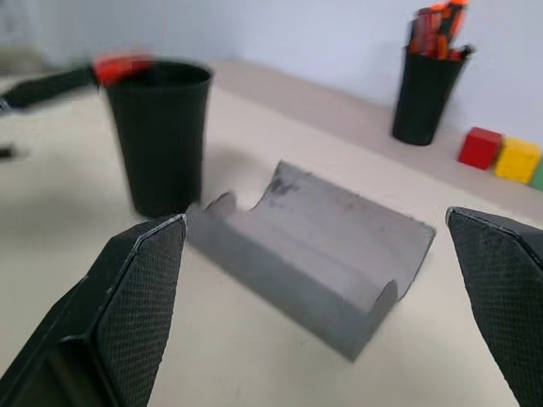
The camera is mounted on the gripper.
* **spatial distance the spot at pixel (273,293) to the spot at pixel (393,150) (mm):** 319
* **the spot at pixel (263,229) range from camera (mm):** 312
* **the spot at pixel (436,103) z-depth (mm):** 472
* **additional distance the spot at pixel (273,293) beyond the spot at pixel (156,333) (mm):** 160
